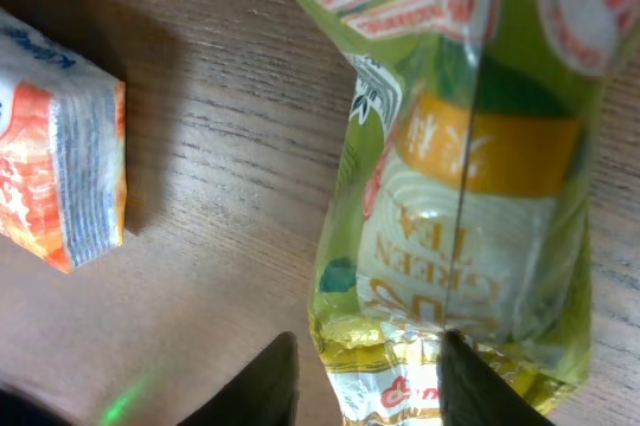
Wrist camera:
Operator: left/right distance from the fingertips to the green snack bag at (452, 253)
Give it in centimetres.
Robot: Should be 1.6 cm to the right.
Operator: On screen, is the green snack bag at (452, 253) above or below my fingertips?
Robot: The green snack bag at (452, 253) appears above the fingertips in the image.
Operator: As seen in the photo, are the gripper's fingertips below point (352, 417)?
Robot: No.
